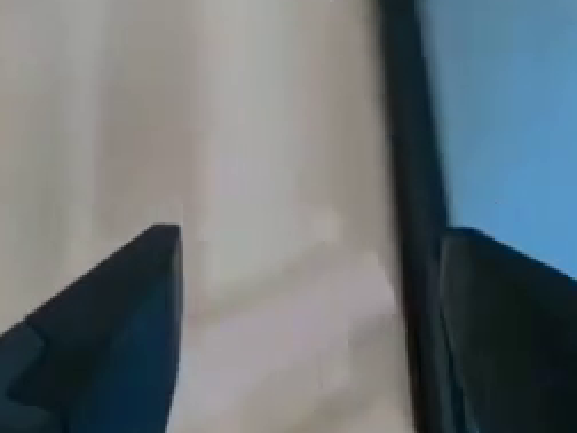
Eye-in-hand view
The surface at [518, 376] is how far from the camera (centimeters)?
8.3 cm from the camera.
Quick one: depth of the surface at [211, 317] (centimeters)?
Estimated at 32.7 cm.
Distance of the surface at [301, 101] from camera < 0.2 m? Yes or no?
no
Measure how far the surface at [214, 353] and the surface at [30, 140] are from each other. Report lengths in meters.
Looks like 0.119 m.
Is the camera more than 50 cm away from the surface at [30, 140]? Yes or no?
no
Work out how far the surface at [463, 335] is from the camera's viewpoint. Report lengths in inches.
It's 3.8 in away.
